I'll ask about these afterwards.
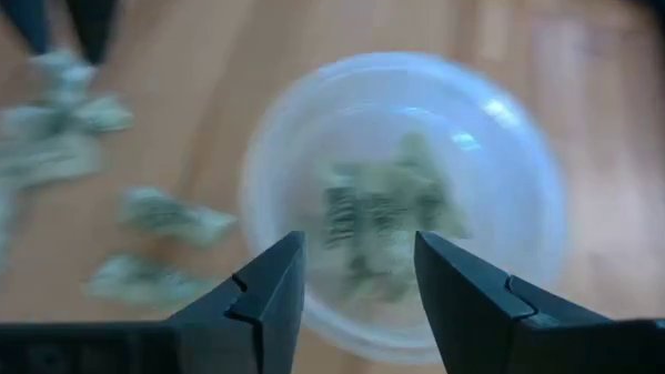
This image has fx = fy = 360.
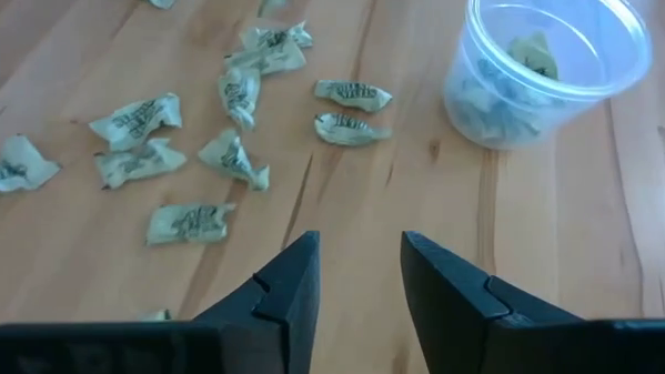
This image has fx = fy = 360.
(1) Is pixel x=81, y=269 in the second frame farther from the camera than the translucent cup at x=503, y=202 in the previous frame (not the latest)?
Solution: Yep.
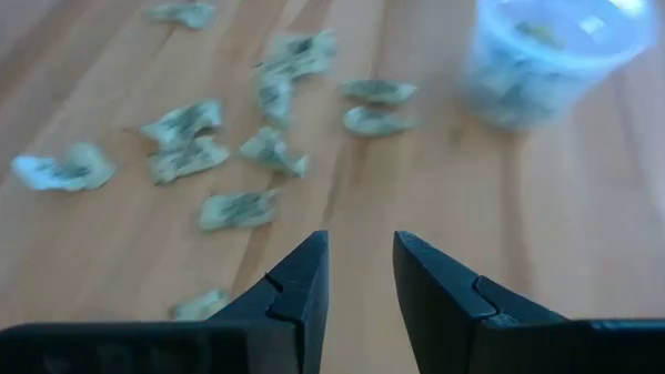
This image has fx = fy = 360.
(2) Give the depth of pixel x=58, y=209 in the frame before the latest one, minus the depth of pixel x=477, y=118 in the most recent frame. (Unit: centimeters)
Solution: -7.0 centimetres.
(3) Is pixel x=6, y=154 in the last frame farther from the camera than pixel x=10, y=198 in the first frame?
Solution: Yep.
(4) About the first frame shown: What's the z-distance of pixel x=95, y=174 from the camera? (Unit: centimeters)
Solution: 18.4 centimetres.
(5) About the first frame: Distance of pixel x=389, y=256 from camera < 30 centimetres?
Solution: Yep.
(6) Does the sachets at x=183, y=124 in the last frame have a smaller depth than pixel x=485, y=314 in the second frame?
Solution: Nope.
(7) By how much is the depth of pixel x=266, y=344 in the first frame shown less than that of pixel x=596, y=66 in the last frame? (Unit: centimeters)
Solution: 13.4 centimetres.
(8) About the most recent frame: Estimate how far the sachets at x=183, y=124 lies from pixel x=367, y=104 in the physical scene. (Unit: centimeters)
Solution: 14.0 centimetres.
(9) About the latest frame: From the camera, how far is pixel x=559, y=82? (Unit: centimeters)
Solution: 21.7 centimetres.
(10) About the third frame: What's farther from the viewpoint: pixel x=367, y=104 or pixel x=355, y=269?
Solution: Pixel x=367, y=104.
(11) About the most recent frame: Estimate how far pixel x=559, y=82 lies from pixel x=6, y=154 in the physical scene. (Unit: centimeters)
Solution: 37.2 centimetres.
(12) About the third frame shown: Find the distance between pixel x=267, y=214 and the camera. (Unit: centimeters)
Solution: 23.8 centimetres.
